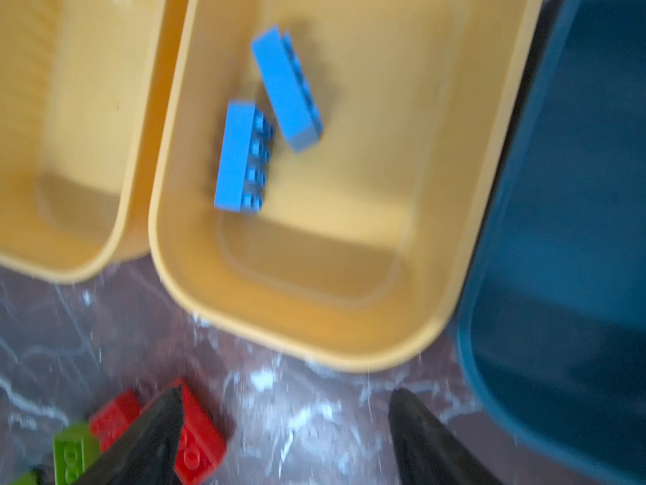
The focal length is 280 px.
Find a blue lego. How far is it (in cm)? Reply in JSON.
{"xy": [285, 83], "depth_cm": 16.7}
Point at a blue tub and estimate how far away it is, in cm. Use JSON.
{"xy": [571, 308], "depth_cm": 16.4}
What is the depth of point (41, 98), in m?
0.240
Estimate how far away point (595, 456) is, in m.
0.117
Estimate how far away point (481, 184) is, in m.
0.119
